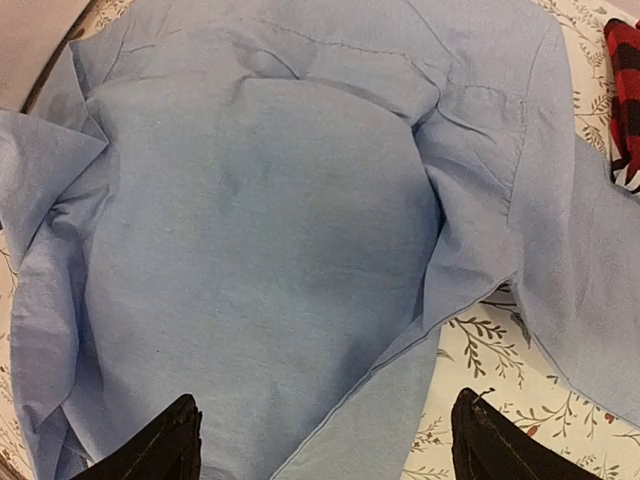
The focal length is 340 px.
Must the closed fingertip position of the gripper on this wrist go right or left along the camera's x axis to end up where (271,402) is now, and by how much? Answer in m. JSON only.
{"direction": "left", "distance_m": 0.034}

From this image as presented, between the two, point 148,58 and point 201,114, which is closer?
point 201,114

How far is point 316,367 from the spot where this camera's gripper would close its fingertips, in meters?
0.113

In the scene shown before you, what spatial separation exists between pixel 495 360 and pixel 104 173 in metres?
0.321

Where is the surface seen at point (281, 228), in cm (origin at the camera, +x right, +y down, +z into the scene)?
(-2.6, -0.6, 21.9)

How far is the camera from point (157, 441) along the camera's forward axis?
0.215ft

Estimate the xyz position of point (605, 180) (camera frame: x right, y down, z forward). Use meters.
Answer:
(0.228, -0.046, 0.205)

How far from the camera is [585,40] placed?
231mm

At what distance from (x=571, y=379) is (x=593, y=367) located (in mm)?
22

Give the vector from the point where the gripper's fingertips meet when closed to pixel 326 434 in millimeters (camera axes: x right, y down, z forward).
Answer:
(2, 73, 100)

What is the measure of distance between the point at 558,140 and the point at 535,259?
0.327ft

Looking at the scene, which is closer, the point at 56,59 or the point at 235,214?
the point at 235,214

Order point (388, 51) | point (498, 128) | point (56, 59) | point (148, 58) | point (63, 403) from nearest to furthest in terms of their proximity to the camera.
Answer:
point (63, 403) → point (498, 128) → point (388, 51) → point (148, 58) → point (56, 59)

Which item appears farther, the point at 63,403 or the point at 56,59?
the point at 56,59

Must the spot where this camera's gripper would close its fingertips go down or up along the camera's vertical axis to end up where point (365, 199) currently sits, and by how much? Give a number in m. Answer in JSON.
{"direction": "up", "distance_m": 0.075}

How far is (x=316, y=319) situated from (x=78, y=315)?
0.189 metres

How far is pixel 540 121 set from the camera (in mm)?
219

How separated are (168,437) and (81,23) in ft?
1.564

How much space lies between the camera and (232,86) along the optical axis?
0.677ft

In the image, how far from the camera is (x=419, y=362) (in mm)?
197

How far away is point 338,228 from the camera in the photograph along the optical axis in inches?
8.33

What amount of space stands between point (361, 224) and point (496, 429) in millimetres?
152

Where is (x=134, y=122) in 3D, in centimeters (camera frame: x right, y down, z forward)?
(-14.0, -8.6, 21.8)

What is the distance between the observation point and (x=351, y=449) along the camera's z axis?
0.190 meters

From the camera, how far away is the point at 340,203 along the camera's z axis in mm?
207

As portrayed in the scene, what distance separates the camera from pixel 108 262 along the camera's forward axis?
23.0 centimetres

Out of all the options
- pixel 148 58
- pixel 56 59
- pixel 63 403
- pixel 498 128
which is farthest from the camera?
pixel 56 59
